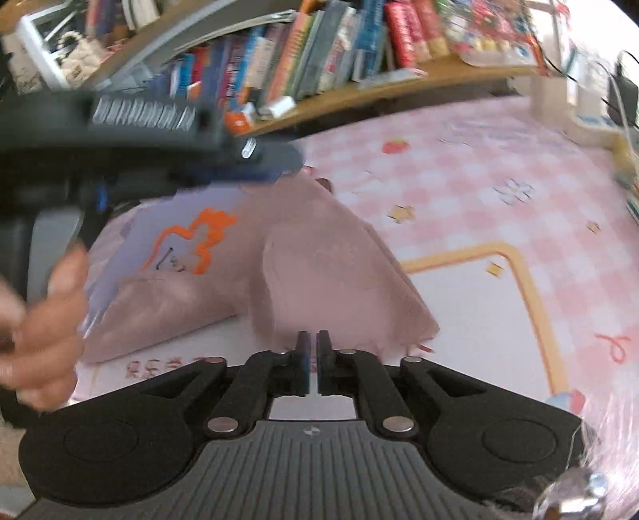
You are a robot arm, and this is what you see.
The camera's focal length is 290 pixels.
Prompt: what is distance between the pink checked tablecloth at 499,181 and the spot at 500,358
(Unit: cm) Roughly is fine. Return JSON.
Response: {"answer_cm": 19}

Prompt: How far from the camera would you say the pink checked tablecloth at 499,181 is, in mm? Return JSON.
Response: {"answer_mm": 255}

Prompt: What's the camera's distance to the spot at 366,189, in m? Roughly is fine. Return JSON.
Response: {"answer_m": 0.33}

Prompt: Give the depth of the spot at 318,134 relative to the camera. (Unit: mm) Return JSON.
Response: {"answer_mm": 468}

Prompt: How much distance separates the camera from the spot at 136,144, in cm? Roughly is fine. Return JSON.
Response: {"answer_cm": 8}

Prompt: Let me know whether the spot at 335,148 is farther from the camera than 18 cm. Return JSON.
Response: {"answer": true}

